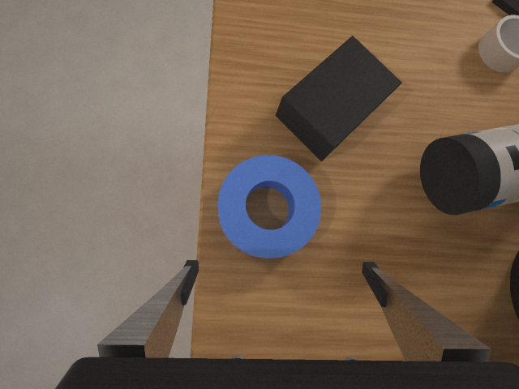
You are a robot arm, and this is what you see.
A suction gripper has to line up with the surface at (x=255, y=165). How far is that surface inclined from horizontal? 0°
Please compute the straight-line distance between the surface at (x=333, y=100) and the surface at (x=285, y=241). 0.099 m
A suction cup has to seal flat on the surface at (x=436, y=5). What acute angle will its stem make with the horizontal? 90°
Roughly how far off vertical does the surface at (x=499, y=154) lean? 81°
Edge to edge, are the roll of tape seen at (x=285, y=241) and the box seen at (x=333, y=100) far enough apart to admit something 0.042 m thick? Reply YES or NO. NO
